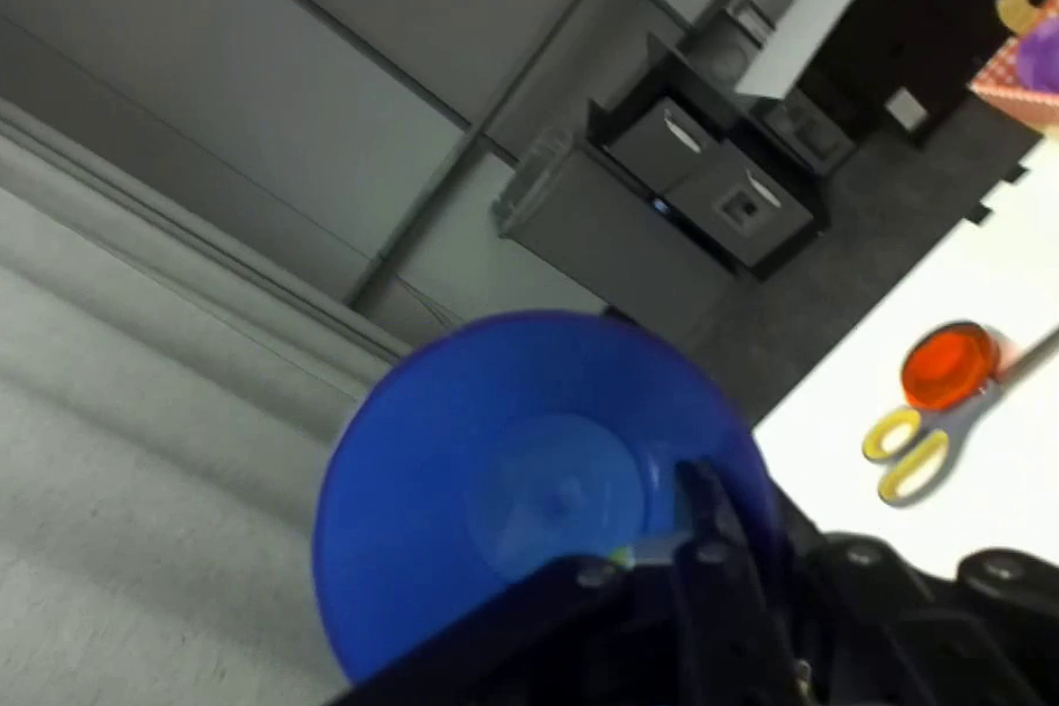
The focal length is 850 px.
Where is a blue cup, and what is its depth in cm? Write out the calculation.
Pixel: (518, 438)
Endpoints: (314, 535), (726, 400)
Size in pixels = sqrt((726 - 314)^2 + (535 - 400)^2) = 434 px
Physical size ≈ 8.3 cm
Distance from the camera = focal length * physical size / size in pixels = 850 * 8.3 / 434 = 16.3 cm
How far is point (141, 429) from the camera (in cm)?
158.7
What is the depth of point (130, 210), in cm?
233.9
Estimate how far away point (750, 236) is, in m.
2.82
